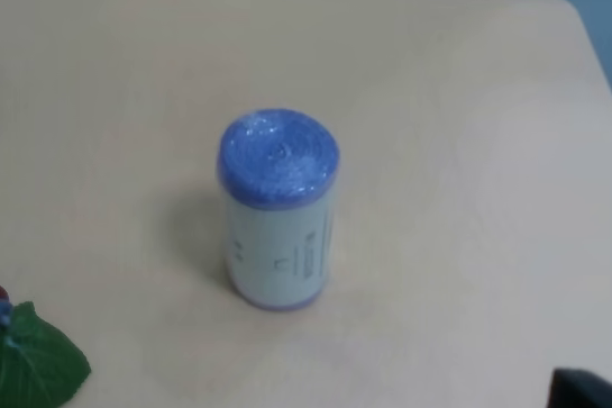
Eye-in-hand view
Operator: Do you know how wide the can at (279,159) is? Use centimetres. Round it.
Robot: That'd be about 5 cm.
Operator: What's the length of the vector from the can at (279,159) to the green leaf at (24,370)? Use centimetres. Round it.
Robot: The distance is about 17 cm.
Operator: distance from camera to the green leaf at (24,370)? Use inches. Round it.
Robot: 14 in.
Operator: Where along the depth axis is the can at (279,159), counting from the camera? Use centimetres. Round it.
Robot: The can at (279,159) sits about 34 cm away.
